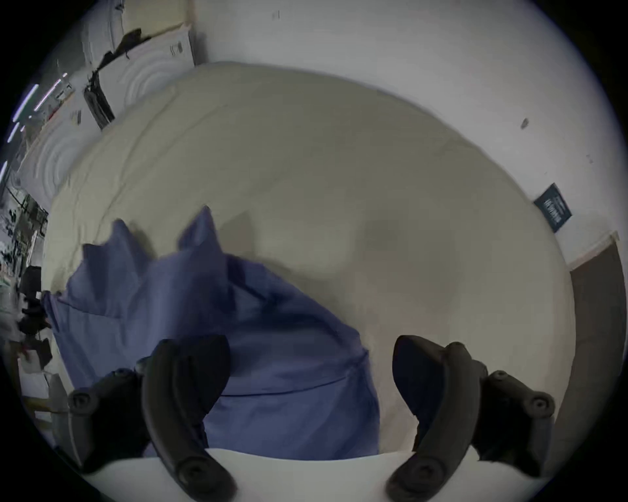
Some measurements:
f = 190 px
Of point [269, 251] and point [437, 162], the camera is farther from point [437, 162].
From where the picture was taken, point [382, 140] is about 25cm away.
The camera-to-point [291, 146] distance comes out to 21cm.
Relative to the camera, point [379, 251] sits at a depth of 16cm.
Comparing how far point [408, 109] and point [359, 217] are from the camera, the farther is point [408, 109].
